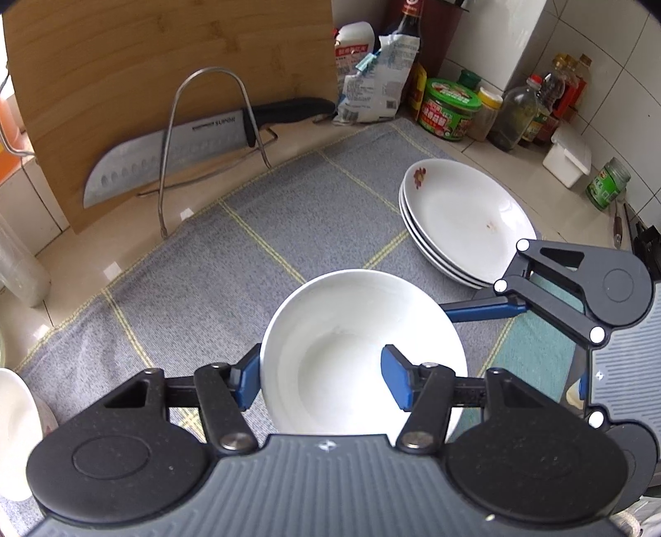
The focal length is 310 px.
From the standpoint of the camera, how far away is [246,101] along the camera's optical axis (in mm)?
249

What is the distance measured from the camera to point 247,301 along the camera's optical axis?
263 millimetres

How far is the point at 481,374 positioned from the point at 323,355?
184 millimetres

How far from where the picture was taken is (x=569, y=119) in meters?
0.58

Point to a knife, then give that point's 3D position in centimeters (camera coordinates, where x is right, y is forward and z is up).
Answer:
[174, 145], at (-13.9, 23.7, 11.9)

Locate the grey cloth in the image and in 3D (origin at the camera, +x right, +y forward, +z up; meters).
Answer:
(248, 256), at (-0.075, 0.286, 0.019)

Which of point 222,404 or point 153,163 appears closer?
point 222,404

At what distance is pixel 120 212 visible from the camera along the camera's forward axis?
28.8cm

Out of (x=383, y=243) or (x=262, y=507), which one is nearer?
(x=262, y=507)

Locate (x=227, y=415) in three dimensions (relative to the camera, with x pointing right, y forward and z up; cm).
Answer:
(-2.6, 7.1, -3.6)

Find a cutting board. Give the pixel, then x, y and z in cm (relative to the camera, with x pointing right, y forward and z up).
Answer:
(165, 74), at (-14.1, 19.8, 17.6)

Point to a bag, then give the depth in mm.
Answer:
(372, 74), 376 mm

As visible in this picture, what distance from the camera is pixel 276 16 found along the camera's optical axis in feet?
0.78

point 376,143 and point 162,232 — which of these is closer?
point 162,232

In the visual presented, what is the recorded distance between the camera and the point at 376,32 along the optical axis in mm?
390

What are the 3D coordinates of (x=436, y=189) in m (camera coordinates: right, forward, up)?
(0.132, 0.350, 0.106)

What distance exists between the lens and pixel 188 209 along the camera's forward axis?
30.2 centimetres

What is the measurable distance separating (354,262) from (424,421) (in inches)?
9.47

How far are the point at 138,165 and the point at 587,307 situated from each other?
0.33 meters

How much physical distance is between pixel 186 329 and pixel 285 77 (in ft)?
0.93

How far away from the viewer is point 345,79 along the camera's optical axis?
37.2cm
